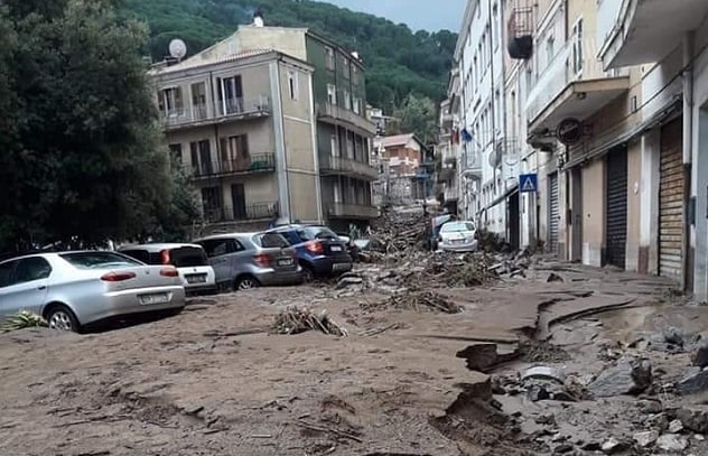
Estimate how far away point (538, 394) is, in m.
4.90
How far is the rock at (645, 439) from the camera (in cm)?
391.8
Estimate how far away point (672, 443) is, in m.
3.80
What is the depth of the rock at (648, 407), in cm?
450.2
